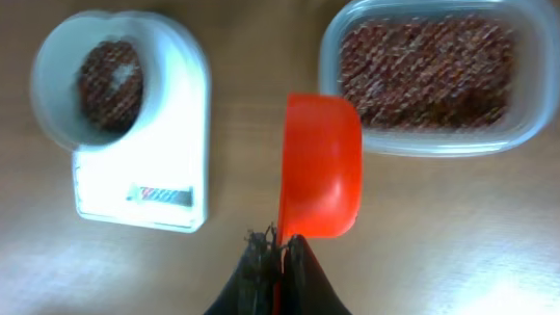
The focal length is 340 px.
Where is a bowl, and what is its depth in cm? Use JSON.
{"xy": [507, 2], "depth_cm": 23.4}
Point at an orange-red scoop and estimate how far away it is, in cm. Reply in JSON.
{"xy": [320, 199], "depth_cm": 10.3}
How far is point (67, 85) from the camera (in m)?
0.331
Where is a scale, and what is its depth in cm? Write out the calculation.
Location: (139, 174)
Opposite edges: (116, 221), (123, 12)
Size in the image = √((123 - 116)² + (221 - 12)²) = 209 px
Actual size ≈ 22.6 cm
Depth = focal length · actual size / size in the image = 340 · 22.6 / 209 = 36.8 cm
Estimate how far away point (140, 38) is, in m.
0.331
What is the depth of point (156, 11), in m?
0.375
